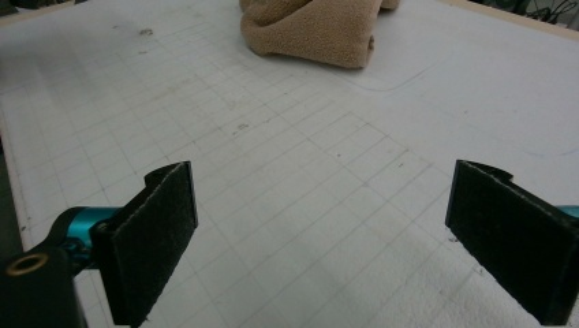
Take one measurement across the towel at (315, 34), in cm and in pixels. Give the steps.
True span: about 13.5 cm
Endpoints: (242, 34), (372, 34)
Span in pixels = 372 - 242 = 130 px
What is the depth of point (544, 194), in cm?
19.0
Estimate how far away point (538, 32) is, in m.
0.331
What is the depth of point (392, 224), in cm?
17.9
